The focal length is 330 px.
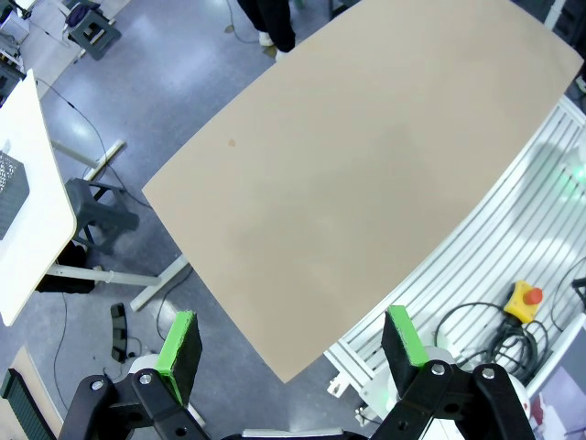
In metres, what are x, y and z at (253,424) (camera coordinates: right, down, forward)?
(-0.196, 1.021, 1.497)

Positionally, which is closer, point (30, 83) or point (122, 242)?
point (30, 83)

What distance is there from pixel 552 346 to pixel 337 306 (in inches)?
23.32

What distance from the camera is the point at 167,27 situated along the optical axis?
2179mm

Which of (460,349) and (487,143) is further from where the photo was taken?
(460,349)

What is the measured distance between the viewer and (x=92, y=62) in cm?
232.6

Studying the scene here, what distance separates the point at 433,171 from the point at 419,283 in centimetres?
26.7

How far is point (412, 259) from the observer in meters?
0.628

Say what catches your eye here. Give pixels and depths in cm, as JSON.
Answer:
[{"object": "yellow stop button", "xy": [523, 298], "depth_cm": 61.4}, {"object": "beige table", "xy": [365, 164], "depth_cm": 69.0}]

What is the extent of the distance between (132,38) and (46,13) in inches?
39.35

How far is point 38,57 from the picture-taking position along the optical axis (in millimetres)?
2192

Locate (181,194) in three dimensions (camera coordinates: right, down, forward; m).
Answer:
(-0.268, -0.077, 0.784)

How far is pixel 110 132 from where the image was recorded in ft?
6.793

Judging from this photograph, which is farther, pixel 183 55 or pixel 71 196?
pixel 183 55

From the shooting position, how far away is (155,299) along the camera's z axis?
175.8 centimetres

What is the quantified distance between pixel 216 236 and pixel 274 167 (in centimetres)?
20.3

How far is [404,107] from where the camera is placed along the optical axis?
69.7 centimetres

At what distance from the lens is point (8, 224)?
94.4cm
